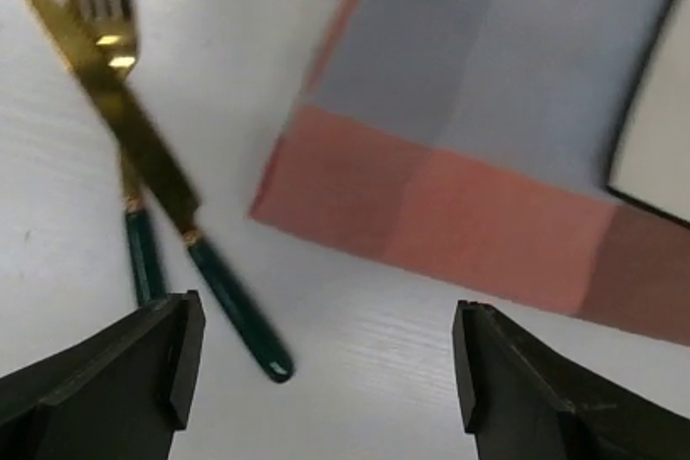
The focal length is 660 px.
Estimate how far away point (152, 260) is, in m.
0.285
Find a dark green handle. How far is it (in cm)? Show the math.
Location: (246, 317)
Edges: (196, 242), (287, 378)
Span in the image = √((287 − 196)² + (378 − 242)²) = 164 px
Actual span ≈ 7.9 cm
Depth = focal length × actual span ÷ span in the image = 660 × 7.9 ÷ 164 = 31.8 cm
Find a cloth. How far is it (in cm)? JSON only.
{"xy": [445, 147], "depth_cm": 28.6}
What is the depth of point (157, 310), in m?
0.134
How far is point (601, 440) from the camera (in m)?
0.071
